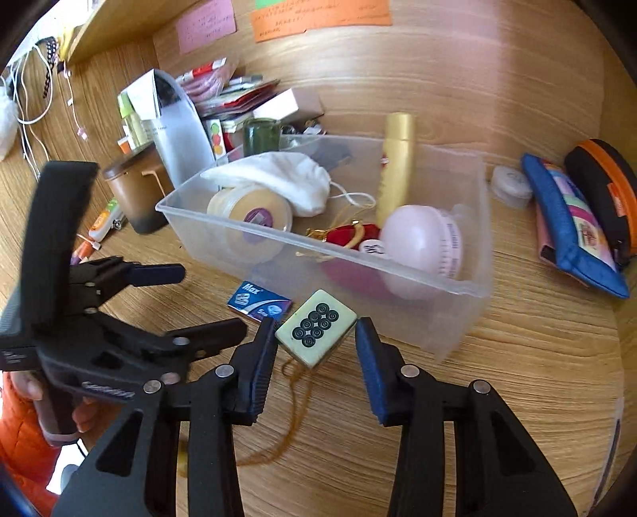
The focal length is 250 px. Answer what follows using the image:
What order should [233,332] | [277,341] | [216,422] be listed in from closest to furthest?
[216,422] → [277,341] → [233,332]

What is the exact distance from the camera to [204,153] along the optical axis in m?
0.310

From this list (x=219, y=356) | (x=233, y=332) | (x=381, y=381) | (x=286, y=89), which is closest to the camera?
(x=381, y=381)

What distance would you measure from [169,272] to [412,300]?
0.192m

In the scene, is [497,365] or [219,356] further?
[219,356]

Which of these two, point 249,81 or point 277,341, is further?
point 249,81

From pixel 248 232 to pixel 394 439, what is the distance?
0.149 m

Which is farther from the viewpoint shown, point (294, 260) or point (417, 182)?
point (417, 182)

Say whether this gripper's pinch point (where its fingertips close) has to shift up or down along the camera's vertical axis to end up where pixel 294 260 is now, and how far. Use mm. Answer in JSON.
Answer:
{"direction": "up", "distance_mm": 39}

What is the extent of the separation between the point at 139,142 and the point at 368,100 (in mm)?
373

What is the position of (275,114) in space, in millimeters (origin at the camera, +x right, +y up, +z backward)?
(-52, 199, -280)

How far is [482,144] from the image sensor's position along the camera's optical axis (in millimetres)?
249

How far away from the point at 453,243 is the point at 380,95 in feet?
0.862

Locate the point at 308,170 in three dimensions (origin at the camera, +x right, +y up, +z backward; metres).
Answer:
(-0.007, 0.101, -0.248)

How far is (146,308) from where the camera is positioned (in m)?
0.206

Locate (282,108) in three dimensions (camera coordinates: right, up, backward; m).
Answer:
(-0.042, 0.203, -0.271)

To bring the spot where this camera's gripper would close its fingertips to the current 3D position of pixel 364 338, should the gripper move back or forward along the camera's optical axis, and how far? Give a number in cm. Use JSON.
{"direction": "back", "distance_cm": 3.1}

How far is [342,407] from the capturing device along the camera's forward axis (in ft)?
0.430

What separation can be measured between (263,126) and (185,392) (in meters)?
0.244

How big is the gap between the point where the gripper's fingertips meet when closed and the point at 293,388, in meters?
0.047

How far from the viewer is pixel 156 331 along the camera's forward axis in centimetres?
18.5

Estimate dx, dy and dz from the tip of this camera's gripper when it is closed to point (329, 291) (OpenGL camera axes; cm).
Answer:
(0.8, 2.0, -1.9)

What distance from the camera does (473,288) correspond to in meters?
0.086

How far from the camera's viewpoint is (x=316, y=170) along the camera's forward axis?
0.251 metres

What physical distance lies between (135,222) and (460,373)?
0.406 m

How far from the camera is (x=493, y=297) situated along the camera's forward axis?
162 mm

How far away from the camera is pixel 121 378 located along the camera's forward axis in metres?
0.078
